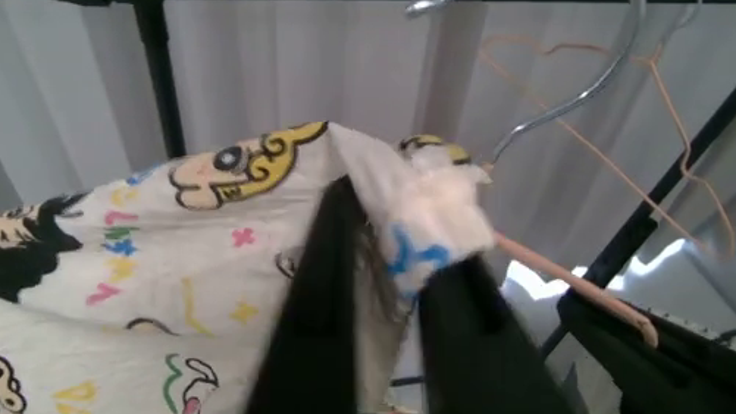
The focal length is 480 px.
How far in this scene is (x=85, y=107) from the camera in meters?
0.874

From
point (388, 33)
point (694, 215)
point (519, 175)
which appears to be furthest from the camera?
point (694, 215)

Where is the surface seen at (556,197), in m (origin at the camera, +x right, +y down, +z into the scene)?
(0.488, -0.025, 1.279)

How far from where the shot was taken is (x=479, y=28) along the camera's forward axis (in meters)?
0.907

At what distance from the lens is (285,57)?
2.941 ft

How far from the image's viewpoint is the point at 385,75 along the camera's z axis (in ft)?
3.157

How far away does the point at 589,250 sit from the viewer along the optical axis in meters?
1.480

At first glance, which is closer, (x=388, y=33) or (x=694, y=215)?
(x=388, y=33)

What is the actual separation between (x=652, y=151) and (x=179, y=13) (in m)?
1.127

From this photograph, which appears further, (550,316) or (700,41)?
(550,316)

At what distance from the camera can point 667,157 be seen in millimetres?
1238

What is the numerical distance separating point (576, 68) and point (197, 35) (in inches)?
29.36

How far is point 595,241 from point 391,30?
947 mm

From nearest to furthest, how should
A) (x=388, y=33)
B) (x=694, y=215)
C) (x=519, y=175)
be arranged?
1. (x=388, y=33)
2. (x=519, y=175)
3. (x=694, y=215)

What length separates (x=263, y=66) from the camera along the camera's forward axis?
35.64 inches

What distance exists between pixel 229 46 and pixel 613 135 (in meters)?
0.886

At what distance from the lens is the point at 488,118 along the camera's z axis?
106.7 centimetres

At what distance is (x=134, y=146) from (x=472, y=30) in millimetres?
719

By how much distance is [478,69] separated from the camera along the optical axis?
0.973m

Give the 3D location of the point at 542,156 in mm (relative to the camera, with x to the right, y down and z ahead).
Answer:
(412, -120, 1160)

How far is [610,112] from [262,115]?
0.768 metres

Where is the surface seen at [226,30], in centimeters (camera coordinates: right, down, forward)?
(-25.5, -31.9, 83.9)

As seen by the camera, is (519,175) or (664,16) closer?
(664,16)
